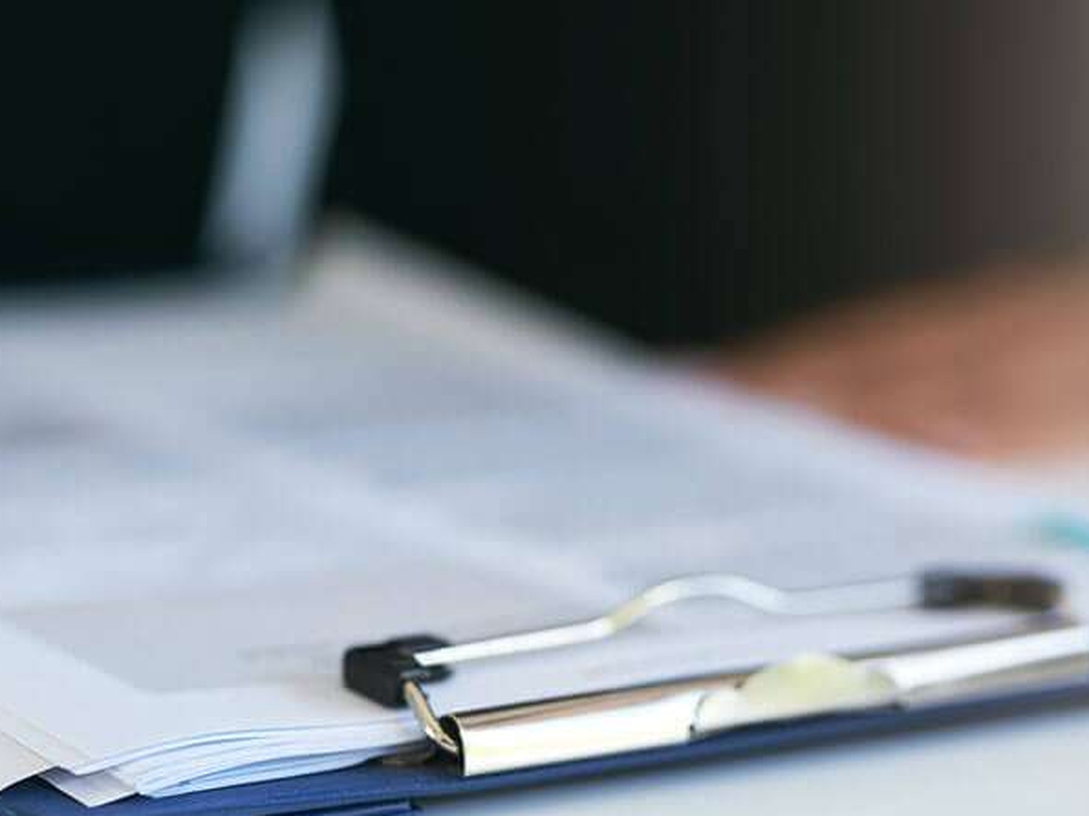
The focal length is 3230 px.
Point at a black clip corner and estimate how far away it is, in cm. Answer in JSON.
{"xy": [989, 590], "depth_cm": 45.3}
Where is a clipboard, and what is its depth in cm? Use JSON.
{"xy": [421, 780], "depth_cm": 40.3}
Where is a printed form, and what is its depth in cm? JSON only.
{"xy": [308, 536], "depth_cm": 49.7}
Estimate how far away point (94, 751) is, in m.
0.390
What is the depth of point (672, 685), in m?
0.414
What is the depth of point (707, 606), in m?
0.457
